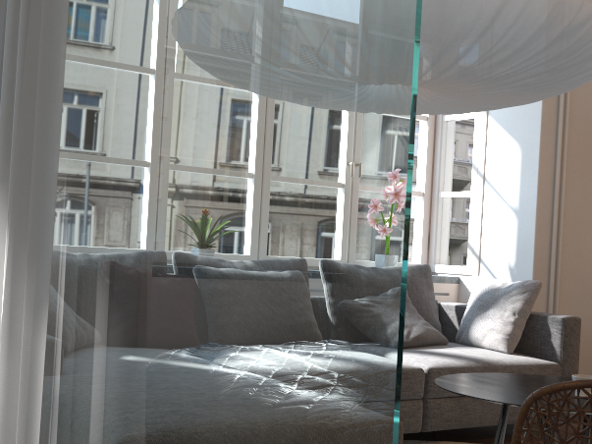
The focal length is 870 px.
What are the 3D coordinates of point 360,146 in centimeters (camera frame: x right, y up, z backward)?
(8, 10, -111)

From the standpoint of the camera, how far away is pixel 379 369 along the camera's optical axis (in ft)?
3.44

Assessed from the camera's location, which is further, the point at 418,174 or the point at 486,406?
the point at 418,174

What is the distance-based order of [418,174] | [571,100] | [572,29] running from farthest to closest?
1. [418,174]
2. [571,100]
3. [572,29]

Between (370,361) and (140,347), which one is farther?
(140,347)

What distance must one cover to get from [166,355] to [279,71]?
22.5 inches

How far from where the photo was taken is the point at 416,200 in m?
33.4

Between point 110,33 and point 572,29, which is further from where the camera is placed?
point 572,29

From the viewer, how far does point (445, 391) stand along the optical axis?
13.6ft

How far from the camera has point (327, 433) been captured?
1129mm

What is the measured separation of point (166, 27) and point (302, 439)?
0.85m

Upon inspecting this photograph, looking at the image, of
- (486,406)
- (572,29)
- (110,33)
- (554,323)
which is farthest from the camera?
(554,323)

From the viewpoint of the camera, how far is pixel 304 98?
1227 millimetres

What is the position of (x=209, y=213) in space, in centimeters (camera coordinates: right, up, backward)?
(-14, 1, -145)

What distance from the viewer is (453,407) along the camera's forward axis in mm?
4171

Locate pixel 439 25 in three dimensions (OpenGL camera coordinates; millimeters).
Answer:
(375, 514, -2294)

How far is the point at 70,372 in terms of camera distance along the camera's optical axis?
77.6 inches

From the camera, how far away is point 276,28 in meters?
1.30

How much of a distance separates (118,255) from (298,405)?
0.71 metres

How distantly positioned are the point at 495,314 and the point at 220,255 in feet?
11.9

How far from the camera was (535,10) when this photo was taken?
2.29 m

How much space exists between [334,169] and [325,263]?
13 cm

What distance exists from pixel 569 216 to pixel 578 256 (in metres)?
0.27
